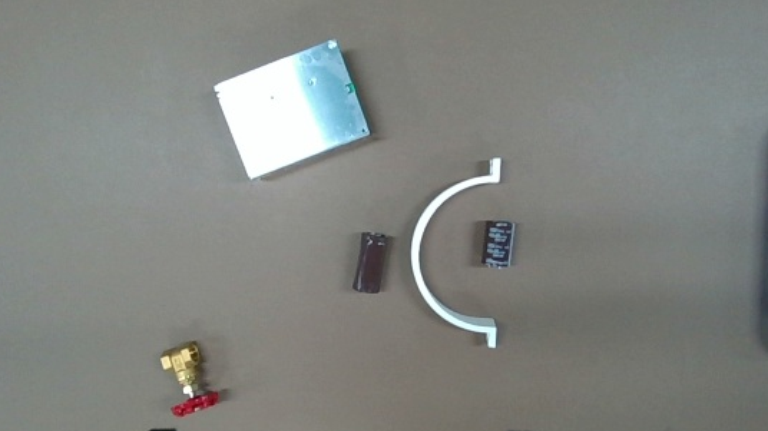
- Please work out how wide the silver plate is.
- About 130 millimeters
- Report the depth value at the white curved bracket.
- About 591 millimeters
